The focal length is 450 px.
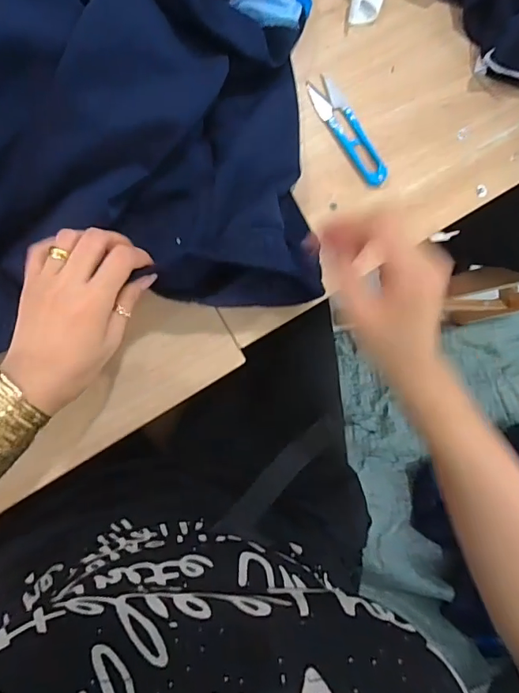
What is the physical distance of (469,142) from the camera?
46.0 centimetres

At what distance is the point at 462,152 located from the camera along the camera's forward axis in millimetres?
458

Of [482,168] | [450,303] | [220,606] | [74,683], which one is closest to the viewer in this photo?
[74,683]

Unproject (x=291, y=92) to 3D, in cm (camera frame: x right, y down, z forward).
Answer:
(2.9, -24.5, 40.7)

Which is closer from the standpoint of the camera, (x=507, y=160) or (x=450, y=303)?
(x=507, y=160)

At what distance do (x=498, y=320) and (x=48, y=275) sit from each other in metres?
1.335

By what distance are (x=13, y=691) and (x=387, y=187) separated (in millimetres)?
442

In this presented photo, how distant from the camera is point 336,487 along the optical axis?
1.618ft

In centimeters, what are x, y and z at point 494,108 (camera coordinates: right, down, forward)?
(23.5, -24.6, 46.2)

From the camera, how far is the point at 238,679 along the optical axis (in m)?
0.195

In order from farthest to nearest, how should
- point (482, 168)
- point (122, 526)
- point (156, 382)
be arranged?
point (482, 168) > point (156, 382) > point (122, 526)

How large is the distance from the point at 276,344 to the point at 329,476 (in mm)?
147

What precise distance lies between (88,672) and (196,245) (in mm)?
265

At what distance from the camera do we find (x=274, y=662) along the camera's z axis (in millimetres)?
203

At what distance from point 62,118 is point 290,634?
33.1 cm

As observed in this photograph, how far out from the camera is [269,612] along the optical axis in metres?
0.222

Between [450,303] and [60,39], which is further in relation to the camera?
[450,303]

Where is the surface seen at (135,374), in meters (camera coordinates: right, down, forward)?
(-0.114, 0.022, 0.403)

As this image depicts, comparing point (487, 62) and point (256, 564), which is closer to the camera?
point (256, 564)

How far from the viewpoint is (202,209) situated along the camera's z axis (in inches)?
14.68

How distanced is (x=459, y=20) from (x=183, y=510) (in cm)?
53.8

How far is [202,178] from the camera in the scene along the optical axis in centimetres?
38.1

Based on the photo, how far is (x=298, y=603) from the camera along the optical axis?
231mm
